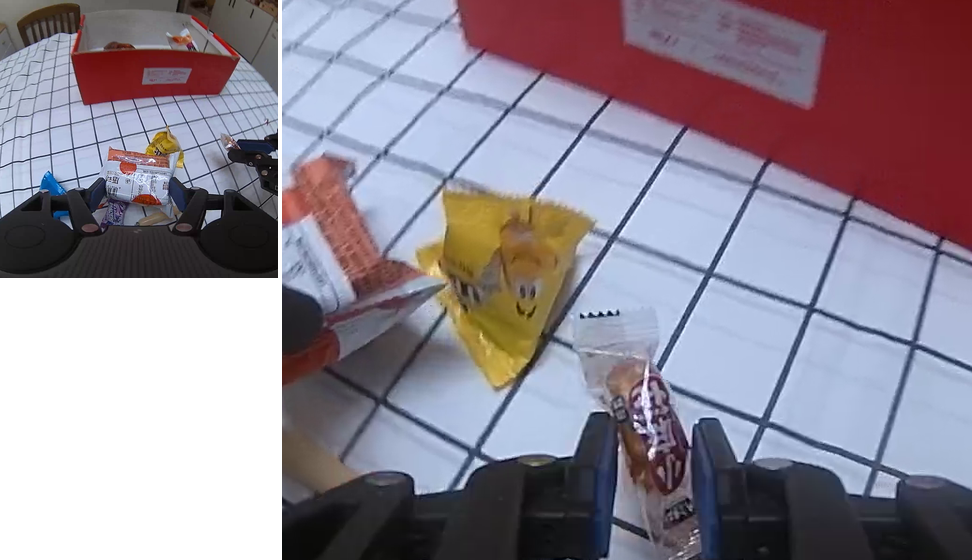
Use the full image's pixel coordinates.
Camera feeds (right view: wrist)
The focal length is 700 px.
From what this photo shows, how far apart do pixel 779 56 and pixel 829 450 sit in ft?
0.432

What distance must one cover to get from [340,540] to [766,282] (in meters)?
0.188

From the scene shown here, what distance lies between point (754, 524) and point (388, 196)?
224 mm

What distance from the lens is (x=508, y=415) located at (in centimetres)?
21.3

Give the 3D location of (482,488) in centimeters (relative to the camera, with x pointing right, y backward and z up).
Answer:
(-2.0, -8.9, -2.8)

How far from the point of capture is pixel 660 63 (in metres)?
0.264

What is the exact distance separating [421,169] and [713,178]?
0.392ft

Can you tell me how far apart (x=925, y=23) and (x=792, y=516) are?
6.32 inches

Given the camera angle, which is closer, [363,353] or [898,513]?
[898,513]

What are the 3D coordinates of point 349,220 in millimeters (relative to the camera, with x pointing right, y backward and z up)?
(-85, -200, 18)

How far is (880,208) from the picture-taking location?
257 mm

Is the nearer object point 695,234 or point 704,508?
point 704,508

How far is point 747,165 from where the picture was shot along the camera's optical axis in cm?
27.3

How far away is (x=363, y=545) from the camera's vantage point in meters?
0.072

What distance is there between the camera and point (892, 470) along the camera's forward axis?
0.644 ft

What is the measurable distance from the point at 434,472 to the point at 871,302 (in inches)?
6.12

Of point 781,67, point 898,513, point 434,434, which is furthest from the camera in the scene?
point 781,67

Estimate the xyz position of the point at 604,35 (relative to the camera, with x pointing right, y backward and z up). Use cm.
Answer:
(-0.9, -26.8, 9.8)

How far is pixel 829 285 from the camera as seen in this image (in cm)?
23.8

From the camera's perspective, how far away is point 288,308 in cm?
15.9

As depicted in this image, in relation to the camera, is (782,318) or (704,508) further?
(782,318)

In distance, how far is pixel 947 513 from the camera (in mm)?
78

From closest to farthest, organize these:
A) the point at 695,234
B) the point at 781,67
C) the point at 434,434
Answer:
the point at 434,434 < the point at 781,67 < the point at 695,234
